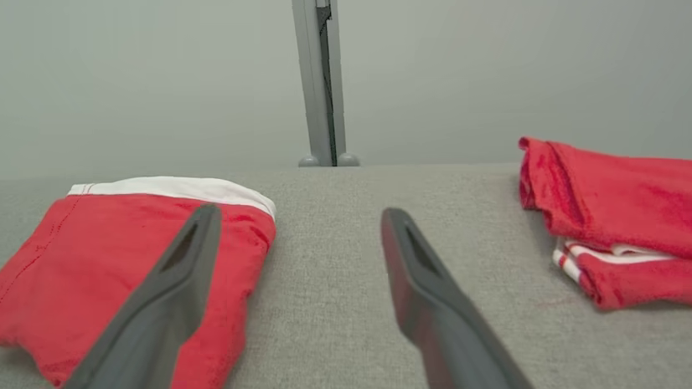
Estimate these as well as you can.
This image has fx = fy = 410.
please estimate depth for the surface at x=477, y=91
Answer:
655 mm
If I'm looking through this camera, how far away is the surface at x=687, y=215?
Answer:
279 mm
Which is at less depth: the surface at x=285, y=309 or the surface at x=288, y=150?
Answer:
the surface at x=285, y=309
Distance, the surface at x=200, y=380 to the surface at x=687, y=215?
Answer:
309 mm
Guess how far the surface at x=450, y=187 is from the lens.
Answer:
374 mm
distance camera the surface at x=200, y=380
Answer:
184 mm
